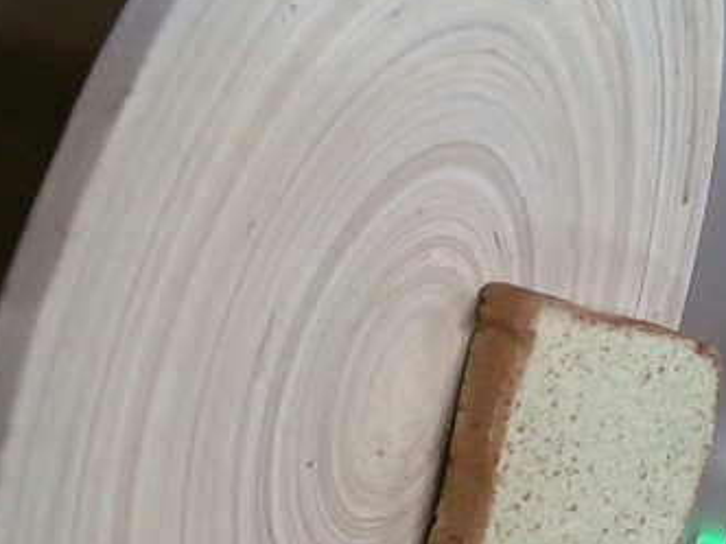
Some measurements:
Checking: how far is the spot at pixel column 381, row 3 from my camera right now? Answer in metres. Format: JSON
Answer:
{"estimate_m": 0.156}
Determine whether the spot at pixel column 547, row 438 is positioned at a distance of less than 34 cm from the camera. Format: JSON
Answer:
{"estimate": true}
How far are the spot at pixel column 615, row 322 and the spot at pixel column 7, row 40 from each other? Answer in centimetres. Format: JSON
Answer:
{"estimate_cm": 20.1}
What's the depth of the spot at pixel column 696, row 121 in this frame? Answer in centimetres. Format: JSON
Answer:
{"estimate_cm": 30.2}
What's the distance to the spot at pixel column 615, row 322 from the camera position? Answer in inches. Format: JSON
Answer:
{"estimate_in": 10.5}
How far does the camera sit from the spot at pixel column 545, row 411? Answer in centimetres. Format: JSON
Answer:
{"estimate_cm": 25.2}
